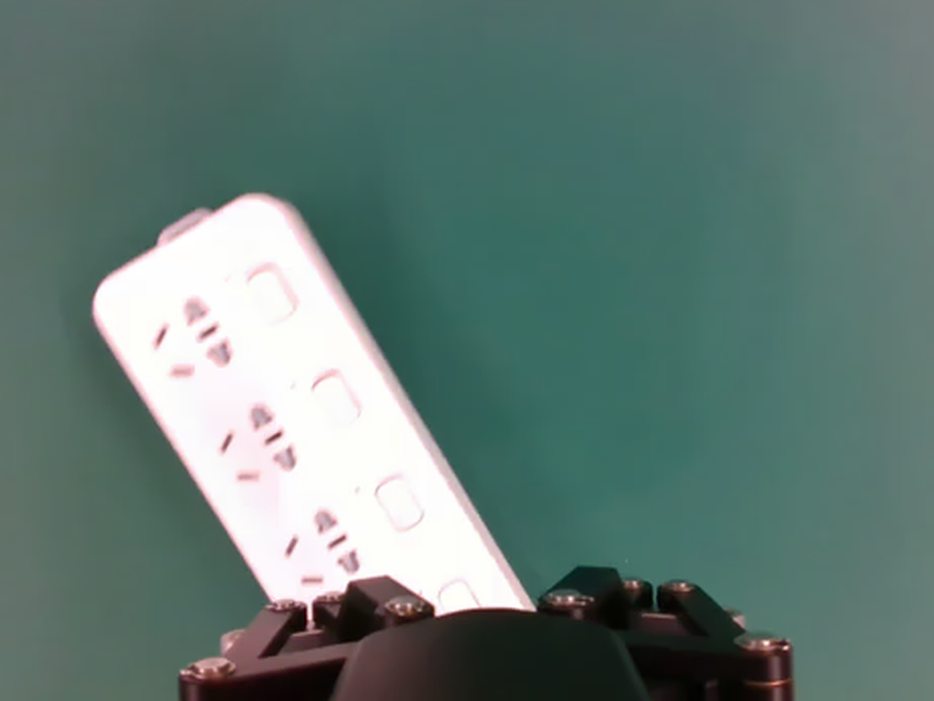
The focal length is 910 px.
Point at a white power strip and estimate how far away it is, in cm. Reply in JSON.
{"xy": [228, 322], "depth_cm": 31.3}
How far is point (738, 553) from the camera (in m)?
0.34
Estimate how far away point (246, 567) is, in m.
0.34
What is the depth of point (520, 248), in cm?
33.8
